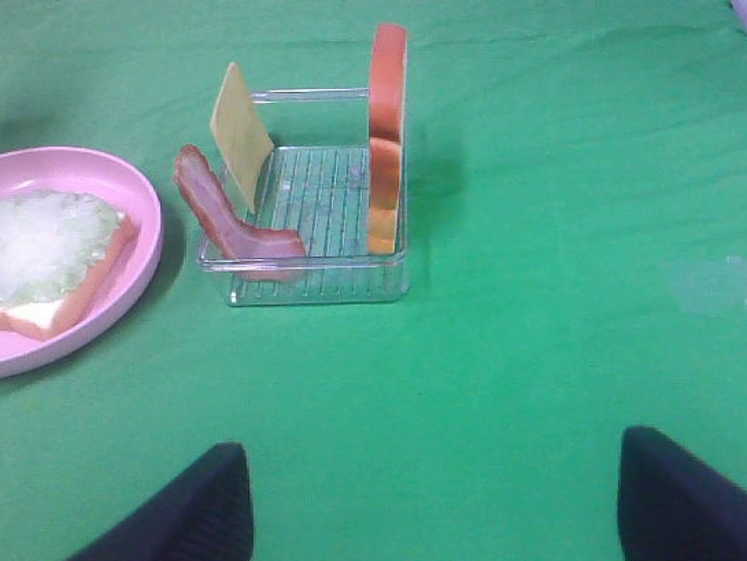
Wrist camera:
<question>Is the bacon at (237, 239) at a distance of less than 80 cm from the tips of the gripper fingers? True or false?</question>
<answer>True</answer>
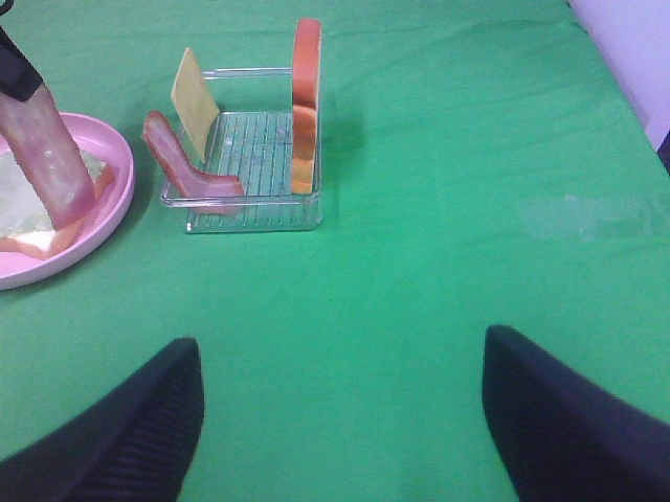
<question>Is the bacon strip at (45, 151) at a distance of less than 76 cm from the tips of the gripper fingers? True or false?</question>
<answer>True</answer>
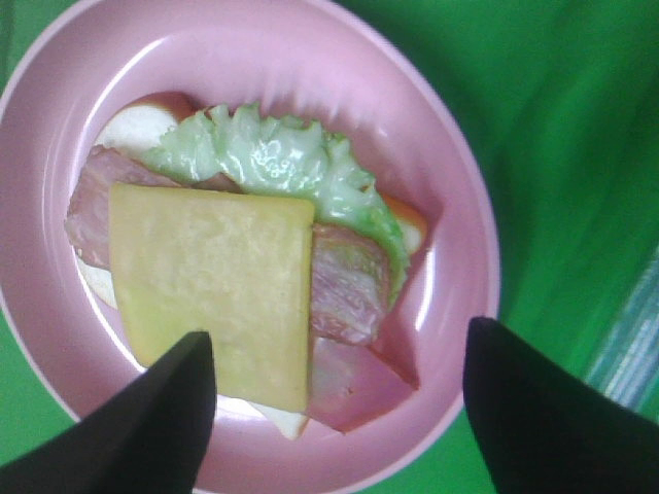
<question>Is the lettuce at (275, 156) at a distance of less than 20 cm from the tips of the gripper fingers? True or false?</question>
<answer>True</answer>
